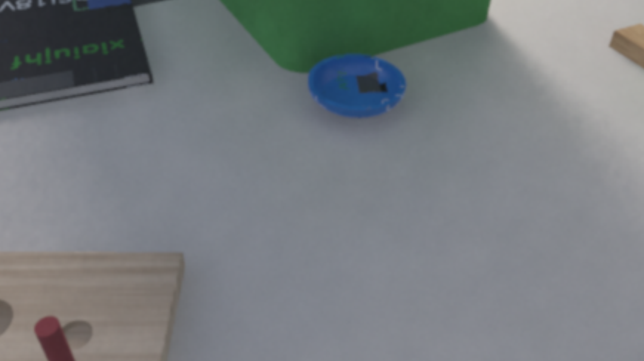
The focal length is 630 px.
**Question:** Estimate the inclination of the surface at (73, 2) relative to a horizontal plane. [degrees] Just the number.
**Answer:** 0

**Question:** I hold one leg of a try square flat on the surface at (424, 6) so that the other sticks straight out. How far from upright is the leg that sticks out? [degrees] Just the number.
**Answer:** 90

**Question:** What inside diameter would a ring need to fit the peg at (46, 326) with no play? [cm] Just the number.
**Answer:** 0.8

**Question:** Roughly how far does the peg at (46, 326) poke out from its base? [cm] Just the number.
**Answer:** 5.7

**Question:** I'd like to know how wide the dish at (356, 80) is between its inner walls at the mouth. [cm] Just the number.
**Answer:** 6.1

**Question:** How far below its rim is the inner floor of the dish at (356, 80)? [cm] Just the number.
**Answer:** 1.1

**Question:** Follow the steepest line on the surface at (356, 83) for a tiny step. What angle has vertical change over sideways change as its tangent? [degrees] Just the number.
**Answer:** 0

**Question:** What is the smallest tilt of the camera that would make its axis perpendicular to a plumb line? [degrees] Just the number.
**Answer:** 44

